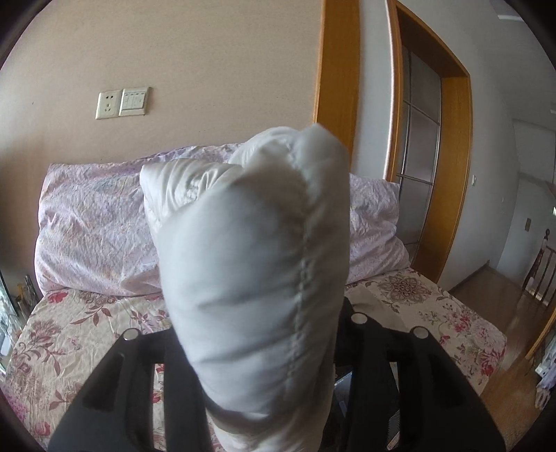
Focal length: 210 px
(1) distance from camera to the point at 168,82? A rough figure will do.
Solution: About 17 in.
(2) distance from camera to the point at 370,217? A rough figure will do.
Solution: About 24 in.
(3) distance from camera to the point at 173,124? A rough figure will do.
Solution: About 19 in.
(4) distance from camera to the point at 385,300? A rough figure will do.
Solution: About 20 in.
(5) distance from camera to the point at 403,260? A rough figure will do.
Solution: About 26 in.
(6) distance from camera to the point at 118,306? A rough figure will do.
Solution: About 14 in.
